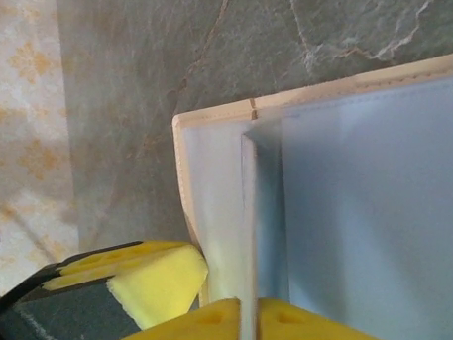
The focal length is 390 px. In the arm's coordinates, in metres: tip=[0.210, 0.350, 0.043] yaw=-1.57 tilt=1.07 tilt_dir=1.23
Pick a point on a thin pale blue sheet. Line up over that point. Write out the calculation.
Thin pale blue sheet: at (263, 224)
Where the gripper would land: (326, 293)
Error right in the picture ~ -0.025 m
Error up in the picture ~ 0.014 m
Picture right, in the arm's axes = (cos(yaw), sin(yaw)) = (cos(-1.57), sin(-1.57)) = (0.001, -1.000)
Picture up, in the arm's axes = (-sin(yaw), cos(yaw)) = (1.000, 0.001)
Move = error right * picture right + error up * picture up = -0.025 * (0.001, -1.000) + 0.014 * (1.000, 0.001) = (0.014, 0.025) m
New position = tip + move = (0.210, 0.350) + (0.014, 0.025) = (0.224, 0.375) m
Length of the move = sqrt(0.014**2 + 0.025**2) = 0.029 m
Lined up to begin with (within 0.02 m)? 0.029 >= 0.02, so no
